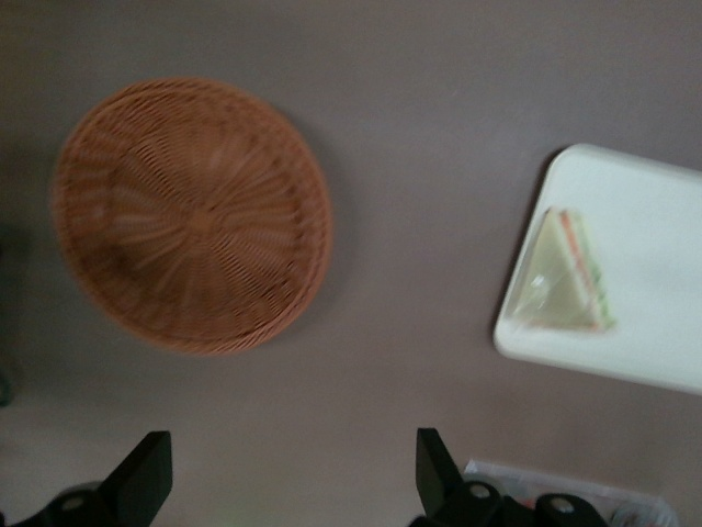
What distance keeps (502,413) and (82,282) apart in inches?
21.52

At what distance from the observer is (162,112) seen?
0.44 metres

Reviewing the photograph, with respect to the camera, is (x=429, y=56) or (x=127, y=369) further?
(x=127, y=369)

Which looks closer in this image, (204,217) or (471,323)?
(204,217)

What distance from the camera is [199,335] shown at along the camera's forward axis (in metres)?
0.49

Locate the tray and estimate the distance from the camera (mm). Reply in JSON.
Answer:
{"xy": [647, 220], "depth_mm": 514}

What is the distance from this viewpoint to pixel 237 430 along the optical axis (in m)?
0.58

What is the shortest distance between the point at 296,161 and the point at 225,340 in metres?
0.22

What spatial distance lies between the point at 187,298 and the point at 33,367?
0.23 meters

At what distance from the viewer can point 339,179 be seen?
1.612ft

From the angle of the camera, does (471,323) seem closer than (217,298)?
No

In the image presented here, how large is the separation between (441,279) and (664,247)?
0.916ft

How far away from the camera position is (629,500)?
2.057ft

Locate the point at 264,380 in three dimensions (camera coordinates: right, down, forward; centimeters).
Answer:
(-11.7, 14.7, 55.9)

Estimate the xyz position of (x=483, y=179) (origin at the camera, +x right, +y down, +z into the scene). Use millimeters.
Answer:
(151, -104, 497)

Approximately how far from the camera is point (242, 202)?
48.3 cm

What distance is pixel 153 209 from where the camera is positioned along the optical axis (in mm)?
482

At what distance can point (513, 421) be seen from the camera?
0.59 m
